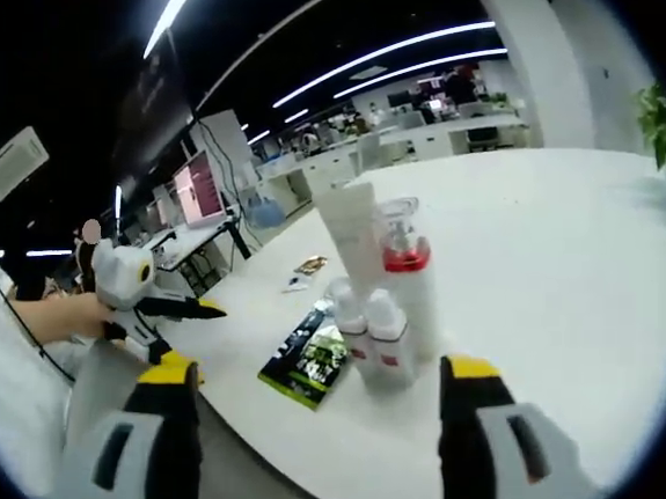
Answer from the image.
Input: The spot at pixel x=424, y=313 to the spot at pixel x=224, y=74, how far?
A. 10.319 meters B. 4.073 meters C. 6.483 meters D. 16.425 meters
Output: B.
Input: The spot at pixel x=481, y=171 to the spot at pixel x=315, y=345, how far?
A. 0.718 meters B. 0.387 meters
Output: A.
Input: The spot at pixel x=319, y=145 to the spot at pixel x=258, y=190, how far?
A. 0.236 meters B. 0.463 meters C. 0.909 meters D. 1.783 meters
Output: D.
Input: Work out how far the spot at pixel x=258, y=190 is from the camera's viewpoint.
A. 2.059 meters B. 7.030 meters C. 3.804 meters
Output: C.
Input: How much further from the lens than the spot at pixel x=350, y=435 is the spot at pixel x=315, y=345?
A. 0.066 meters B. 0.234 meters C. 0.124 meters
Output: C.
